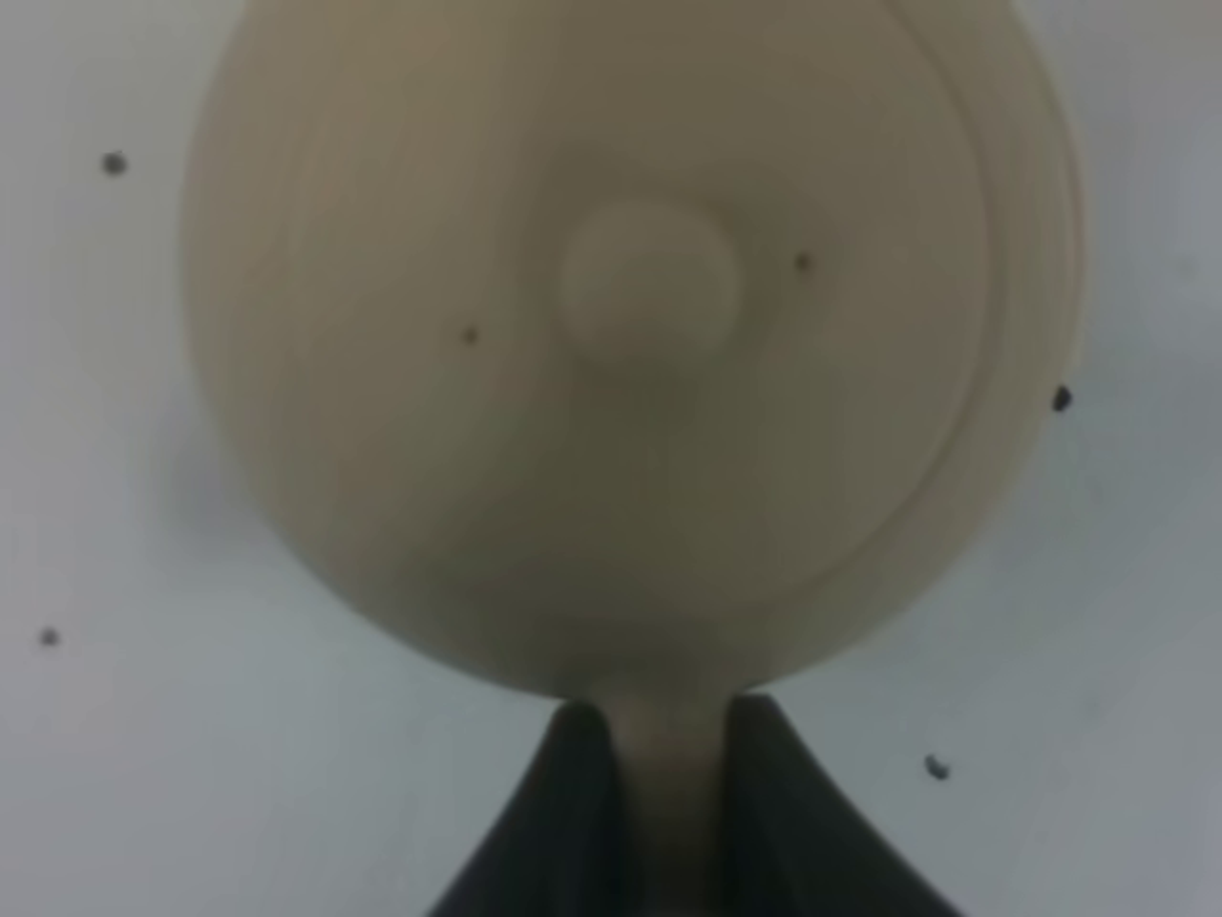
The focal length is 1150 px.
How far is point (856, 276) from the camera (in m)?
0.150
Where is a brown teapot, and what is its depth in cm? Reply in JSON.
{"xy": [650, 346], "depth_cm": 14.8}
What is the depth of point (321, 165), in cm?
14.7
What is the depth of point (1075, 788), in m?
0.185
